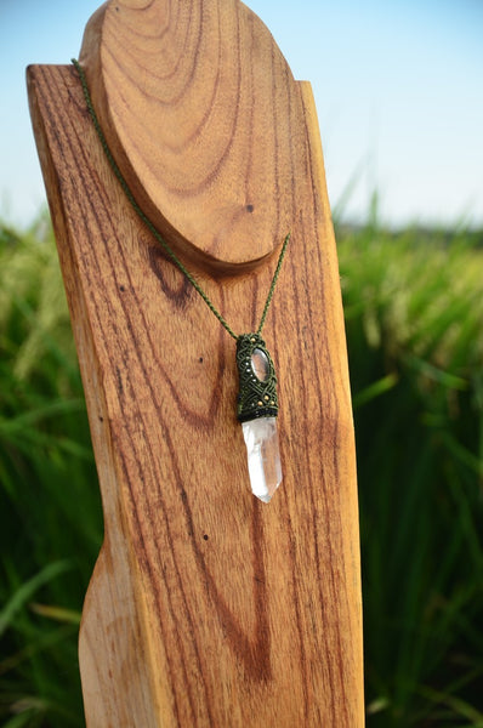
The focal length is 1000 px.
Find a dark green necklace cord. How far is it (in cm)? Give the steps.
Pixel: (152, 226)
Edges: (72, 61), (261, 330)
Size in the image = √((261 - 72)² + (330 - 61)²) = 329 px
Real size ≈ 11.9 cm
Distance from the camera = focal length · real size / size in the image = 1000 · 11.9 / 329 = 36.2 cm
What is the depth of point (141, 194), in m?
0.35
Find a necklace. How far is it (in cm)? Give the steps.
Pixel: (246, 350)
Edges: (75, 62), (279, 481)
Size in the image = √((279 - 75)² + (481 - 62)²) = 466 px
Real size ≈ 16.5 cm
Distance from the camera = focal length · real size / size in the image = 1000 · 16.5 / 466 = 35.4 cm
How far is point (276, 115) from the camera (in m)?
0.38
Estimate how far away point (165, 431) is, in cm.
35.0
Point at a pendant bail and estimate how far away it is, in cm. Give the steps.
Pixel: (255, 379)
Edges: (251, 334), (259, 416)
Size in the image = √((259 - 251)² + (416 - 334)²) = 82 px
Real size ≈ 2.9 cm
Distance from the camera = focal length · real size / size in the image = 1000 · 2.9 / 82 = 35.4 cm
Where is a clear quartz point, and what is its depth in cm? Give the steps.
Pixel: (262, 456)
Edges: (260, 417), (267, 502)
Size in the image = √((267 - 260)² + (502 - 417)²) = 85 px
Real size ≈ 3.0 cm
Distance from the camera = focal length · real size / size in the image = 1000 · 3.0 / 85 = 35.3 cm
